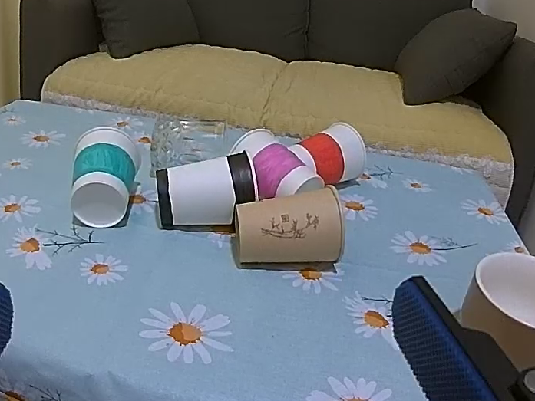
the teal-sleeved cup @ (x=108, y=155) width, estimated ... 6.1cm
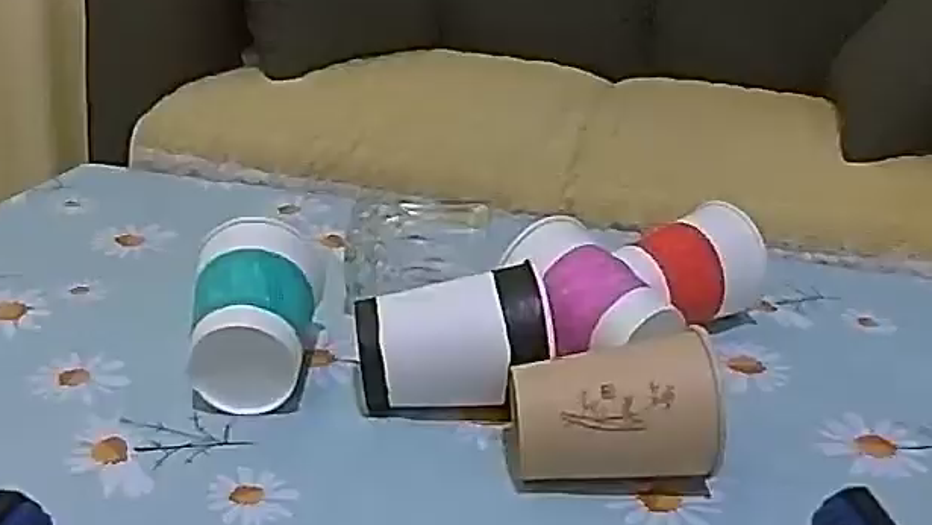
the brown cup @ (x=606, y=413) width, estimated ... 5.7cm
